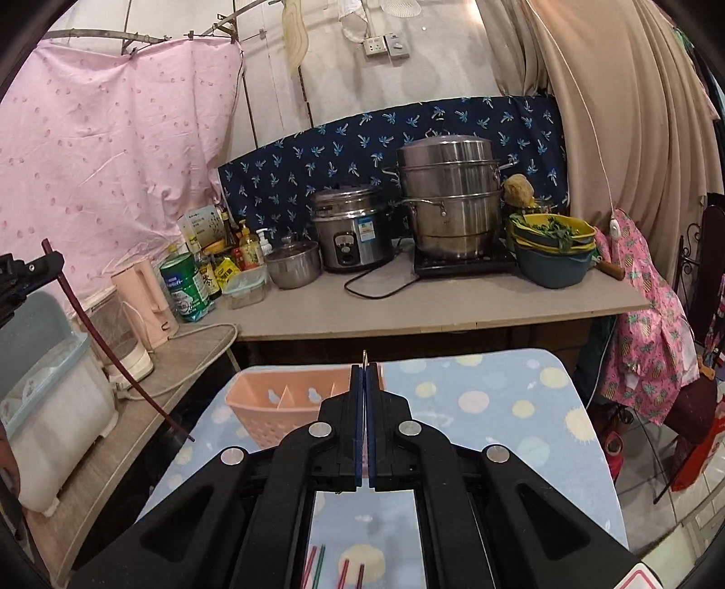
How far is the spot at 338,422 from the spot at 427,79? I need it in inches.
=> approx. 48.9in
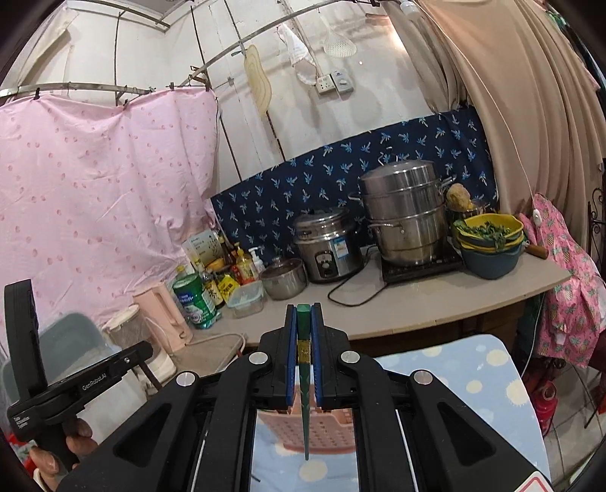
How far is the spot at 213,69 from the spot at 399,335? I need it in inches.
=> approx. 65.6in
